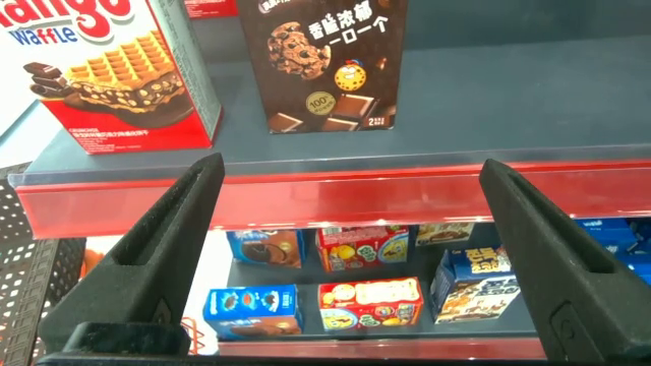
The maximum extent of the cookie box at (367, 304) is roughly 14.8 centimetres.
